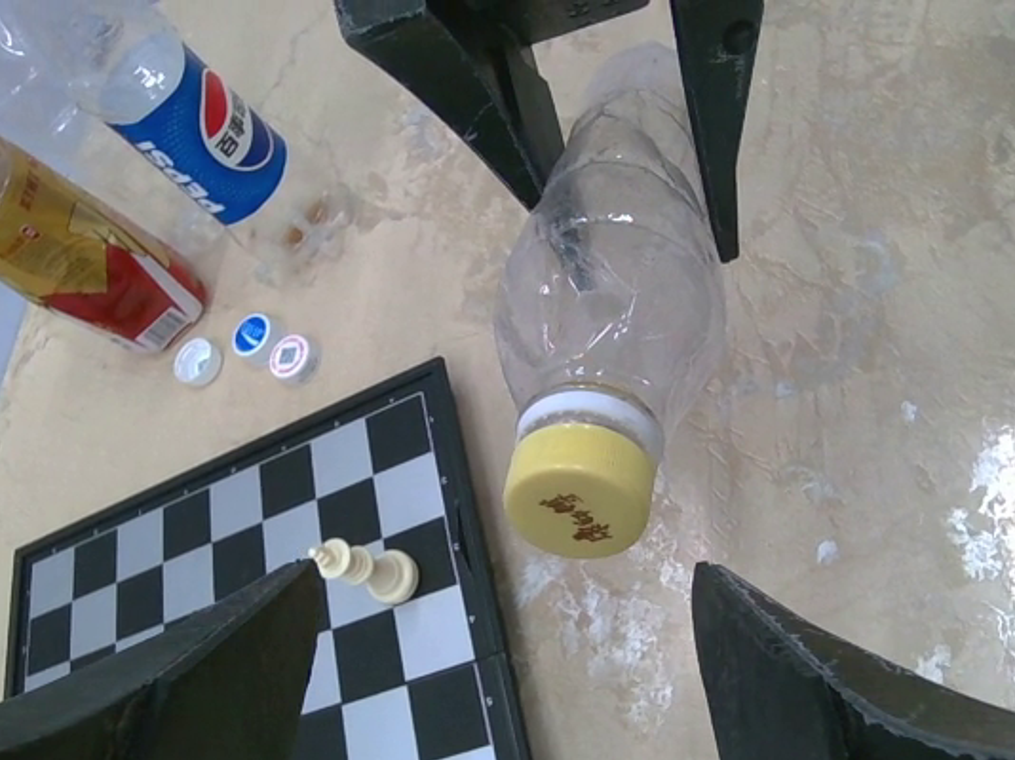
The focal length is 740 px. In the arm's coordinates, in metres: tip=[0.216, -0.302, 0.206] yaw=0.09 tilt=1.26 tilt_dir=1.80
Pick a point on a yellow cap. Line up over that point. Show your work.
Yellow cap: at (580, 479)
Spot straight below the gripper: (706, 677)
Offset right in the picture ≈ 0.021 m, after correcting for the viewing angle (in raw pixels, the point is left of the landing spot)
Offset up in the picture ≈ 0.016 m
Picture right, in the arm's axes = (cos(yaw), sin(yaw)) = (cos(0.09), sin(0.09)) = (0.996, 0.090)
Picture up, in the arm's axes = (-sin(yaw), cos(yaw)) = (-0.090, 0.996)
Move = offset right × picture right + offset up × picture up = 0.021 × (0.996, 0.090) + 0.016 × (-0.090, 0.996) = (0.019, 0.018) m
New position = tip + move = (0.216, -0.302) + (0.019, 0.018) = (0.235, -0.284) m
Distance to move = √(0.019² + 0.018²) = 0.026 m
Lined up already (within 0.02 m)? 0.026 ≥ 0.02, so no
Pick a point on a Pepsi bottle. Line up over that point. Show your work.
Pepsi bottle: at (124, 61)
Spot straight below the gripper: (706, 677)
Offset right in the picture ≈ -0.209 m
Offset up in the picture ≈ 0.269 m
Picture right, in the arm's axes = (cos(yaw), sin(yaw)) = (cos(0.09), sin(0.09)) = (0.996, 0.090)
Picture up, in the arm's axes = (-sin(yaw), cos(yaw)) = (-0.090, 0.996)
Move = offset right × picture right + offset up × picture up = -0.209 × (0.996, 0.090) + 0.269 × (-0.090, 0.996) = (-0.232, 0.249) m
New position = tip + move = (0.216, -0.302) + (-0.232, 0.249) = (-0.016, -0.053) m
Distance to move = √((-0.232)² + 0.249²) = 0.340 m
Lined up already (within 0.02 m)? 0.340 ≥ 0.02, so no
